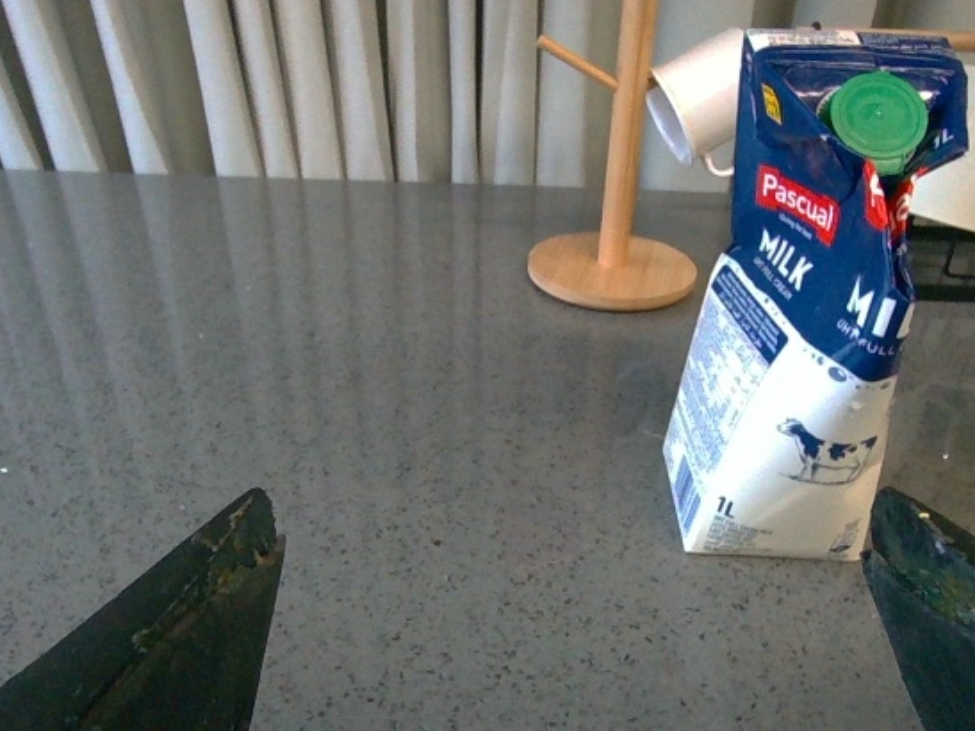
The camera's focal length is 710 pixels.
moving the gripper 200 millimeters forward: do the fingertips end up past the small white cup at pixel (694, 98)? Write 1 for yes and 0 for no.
0
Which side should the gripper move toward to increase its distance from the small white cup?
Left
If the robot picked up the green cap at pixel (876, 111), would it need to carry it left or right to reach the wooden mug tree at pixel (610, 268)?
Left
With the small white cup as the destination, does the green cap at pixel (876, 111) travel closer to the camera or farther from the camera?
Farther
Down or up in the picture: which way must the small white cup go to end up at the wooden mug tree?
Down
